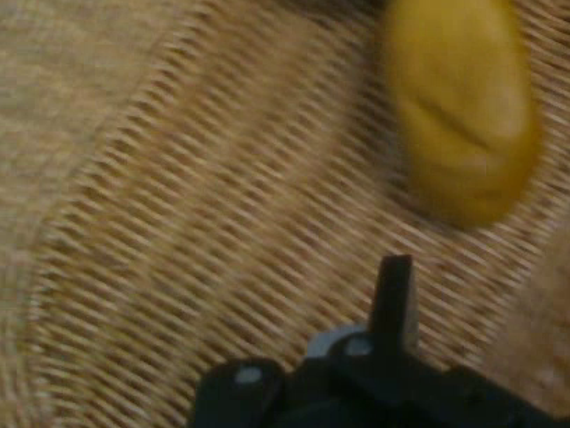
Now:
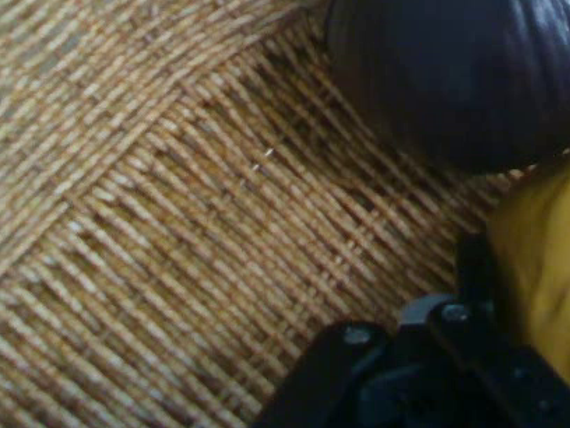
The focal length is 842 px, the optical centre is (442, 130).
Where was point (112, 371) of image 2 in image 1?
[191, 148]
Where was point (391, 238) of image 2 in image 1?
[349, 47]
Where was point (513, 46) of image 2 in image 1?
out of view
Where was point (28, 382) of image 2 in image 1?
[146, 160]
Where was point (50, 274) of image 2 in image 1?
[147, 98]
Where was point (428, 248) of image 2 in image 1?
[373, 49]
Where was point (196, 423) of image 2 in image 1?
[243, 172]
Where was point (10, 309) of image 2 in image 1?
[128, 121]
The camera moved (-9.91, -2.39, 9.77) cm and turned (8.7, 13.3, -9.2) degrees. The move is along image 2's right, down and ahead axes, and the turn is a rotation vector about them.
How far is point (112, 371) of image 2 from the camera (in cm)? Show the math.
Match in image 1: (191, 148)
Lens distortion: small
Without the rotation = (191, 148) rotated by (-8.7, -13.3, 9.2) degrees = (-57, 224)
Disparity in x = -57 - 112 = -169 px
Pixels from centre = -57 - 442 = -499 px
Depth = (focal length · move right - pixels from centre · move ahead) / disparity = (842 · (-9.91) - (-499) · 9.77) / (-169) = (-8344.22 - (-4875.23)) / (-169) = -3468.99 / (-169) = 20.5 cm
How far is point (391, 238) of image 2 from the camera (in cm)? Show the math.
Match in image 1: (349, 47)
Lens distortion: small
Without the rotation = (349, 47) rotated by (-8.7, -13.3, 9.2) degrees = (149, 143)
Disparity in x = 149 - 391 = -242 px
Pixels from centre = 149 - 442 = -293 px
Depth = (focal length · move right - pixels from centre · move ahead) / disparity = (842 · (-9.91) - (-293) · 9.77) / (-242) = (-8344.22 - (-2862.61)) / (-242) = -5481.61 / (-242) = 22.7 cm
